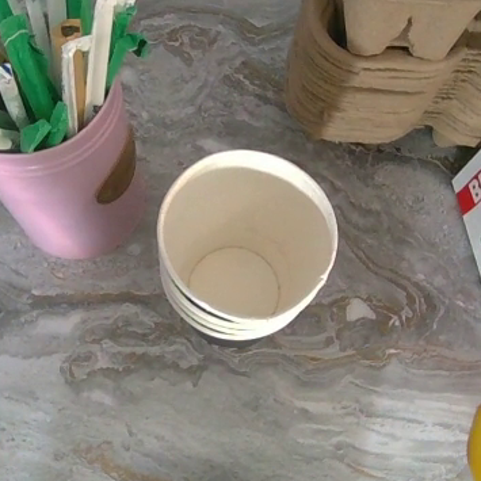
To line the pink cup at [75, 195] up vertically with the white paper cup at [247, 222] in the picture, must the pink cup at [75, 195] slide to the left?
no
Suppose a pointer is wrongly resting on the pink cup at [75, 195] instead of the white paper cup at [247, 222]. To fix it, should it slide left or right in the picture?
right
